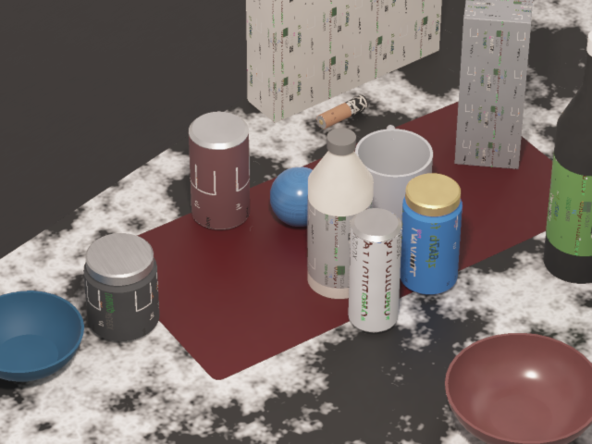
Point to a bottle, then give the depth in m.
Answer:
[335, 212], 2.268 m

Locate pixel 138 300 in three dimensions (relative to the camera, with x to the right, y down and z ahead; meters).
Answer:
(-0.164, 0.081, 2.255)

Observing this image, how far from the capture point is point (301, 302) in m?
2.341

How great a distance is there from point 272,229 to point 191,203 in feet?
0.311

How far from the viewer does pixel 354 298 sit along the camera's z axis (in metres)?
2.281

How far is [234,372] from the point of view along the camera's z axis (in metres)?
2.258

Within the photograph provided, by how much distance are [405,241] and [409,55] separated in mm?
418

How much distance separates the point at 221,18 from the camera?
4.188m

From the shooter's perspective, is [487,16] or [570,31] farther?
[570,31]

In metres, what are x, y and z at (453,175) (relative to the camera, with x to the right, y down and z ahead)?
(0.182, -0.054, 2.508)

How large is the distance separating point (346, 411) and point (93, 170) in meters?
1.687

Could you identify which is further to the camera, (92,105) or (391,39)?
(92,105)

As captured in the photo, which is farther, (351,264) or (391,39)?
(391,39)

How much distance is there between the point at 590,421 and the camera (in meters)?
2.139

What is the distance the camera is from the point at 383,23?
8.550ft

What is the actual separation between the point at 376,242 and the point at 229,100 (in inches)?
70.68

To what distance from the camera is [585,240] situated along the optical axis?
2.324 meters

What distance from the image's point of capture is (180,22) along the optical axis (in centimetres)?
417.5

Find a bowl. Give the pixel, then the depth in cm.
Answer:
(521, 389), 223.2 cm
